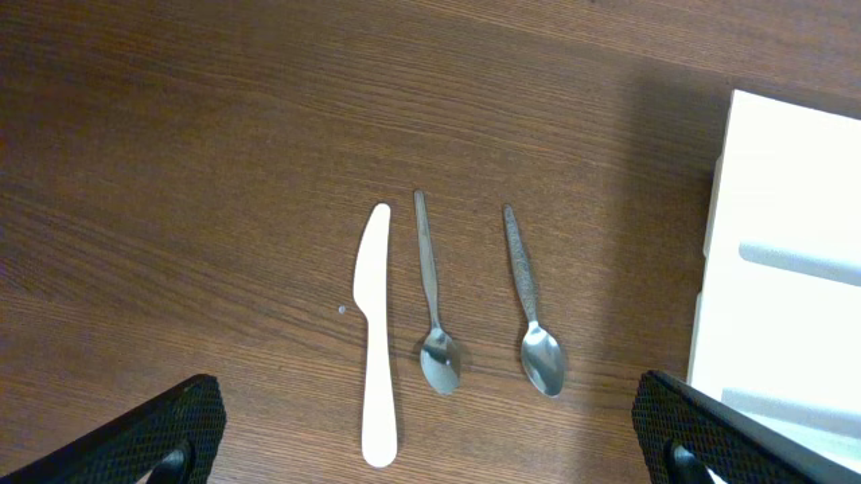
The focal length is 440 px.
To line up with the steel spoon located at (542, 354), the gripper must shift right.
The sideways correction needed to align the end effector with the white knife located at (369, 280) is 4.3 cm to the left.
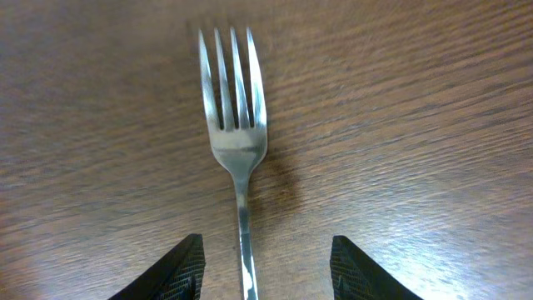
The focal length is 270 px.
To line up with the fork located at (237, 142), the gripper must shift left.
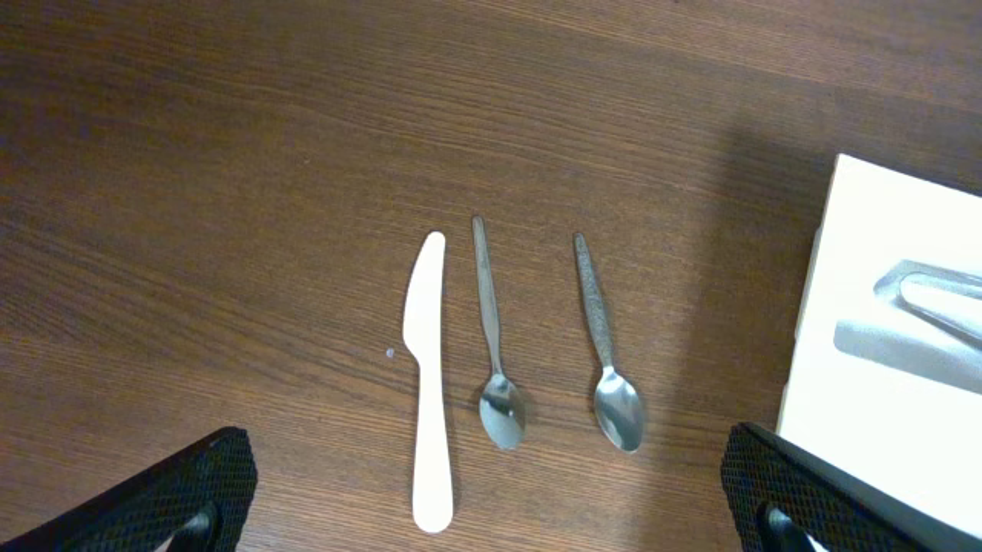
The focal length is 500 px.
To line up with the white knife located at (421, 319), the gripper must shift left.
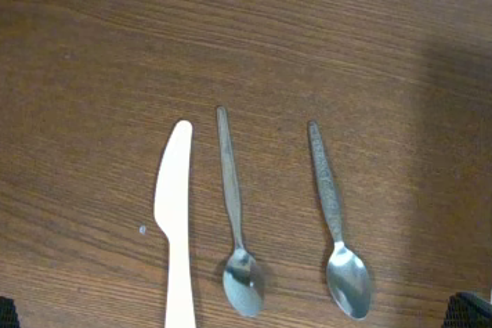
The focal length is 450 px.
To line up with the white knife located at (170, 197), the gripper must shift left.
